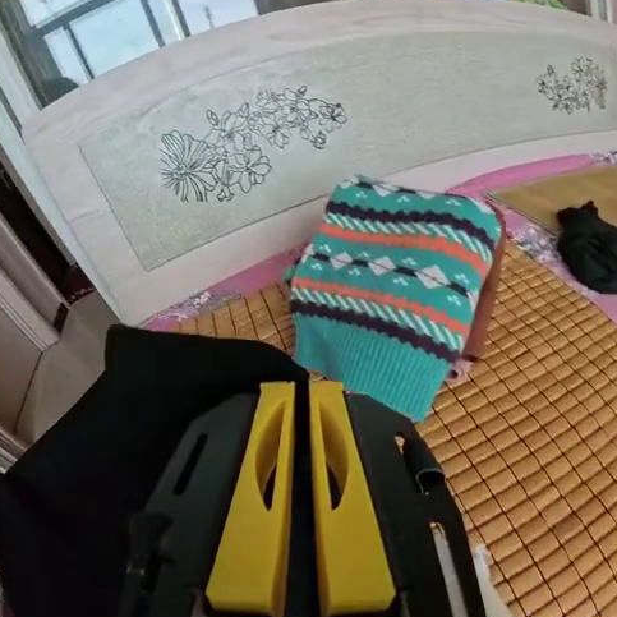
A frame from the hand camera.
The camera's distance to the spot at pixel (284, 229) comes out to 32.6 inches.
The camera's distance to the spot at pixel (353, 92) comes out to 28.8 inches.
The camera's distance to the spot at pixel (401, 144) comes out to 32.2 inches.
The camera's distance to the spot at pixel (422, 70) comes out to 29.1 inches.
